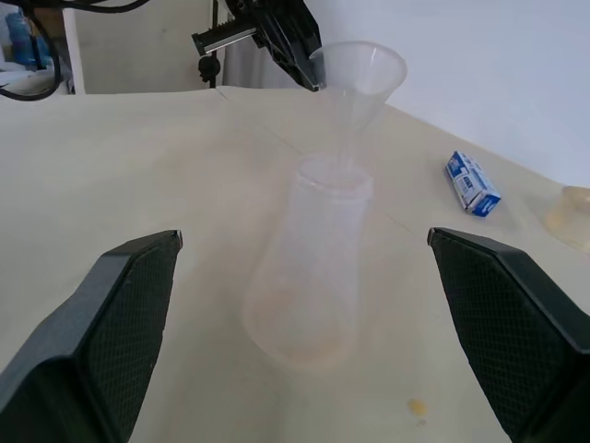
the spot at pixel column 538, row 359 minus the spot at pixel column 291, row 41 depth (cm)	-19
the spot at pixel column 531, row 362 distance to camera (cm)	6
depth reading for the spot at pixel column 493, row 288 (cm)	7
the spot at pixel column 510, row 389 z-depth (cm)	7
